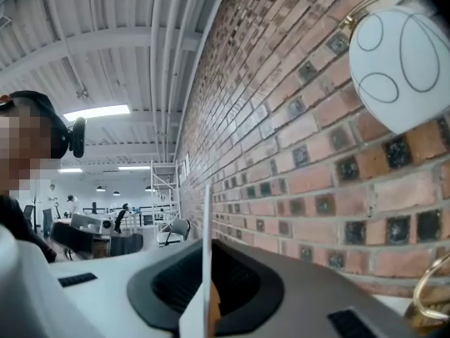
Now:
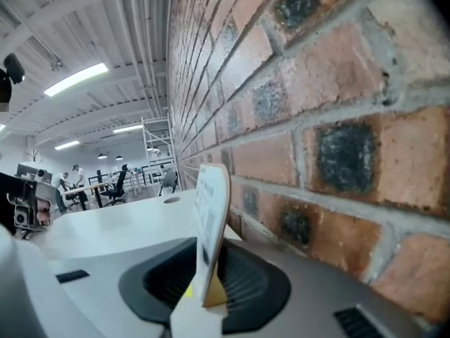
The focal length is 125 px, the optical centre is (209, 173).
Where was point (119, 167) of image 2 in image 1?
[119, 204]
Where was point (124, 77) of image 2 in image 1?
[140, 120]
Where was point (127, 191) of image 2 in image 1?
[121, 230]
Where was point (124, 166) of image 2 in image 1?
[125, 205]
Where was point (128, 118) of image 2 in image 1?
[135, 158]
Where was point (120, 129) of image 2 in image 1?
[125, 167]
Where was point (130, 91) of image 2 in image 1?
[142, 134]
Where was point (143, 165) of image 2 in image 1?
[142, 206]
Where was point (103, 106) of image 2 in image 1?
[113, 142]
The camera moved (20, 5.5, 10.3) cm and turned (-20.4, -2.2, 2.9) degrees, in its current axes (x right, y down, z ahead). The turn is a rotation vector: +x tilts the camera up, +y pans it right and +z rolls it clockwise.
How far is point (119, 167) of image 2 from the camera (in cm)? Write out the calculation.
Same point in image 1: (119, 204)
Lens distortion: too large to triangulate
Depth ≈ 451.2 cm
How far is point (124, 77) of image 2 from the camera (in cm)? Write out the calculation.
Same point in image 1: (140, 120)
Lens distortion: too large to triangulate
Depth ≈ 181.3 cm
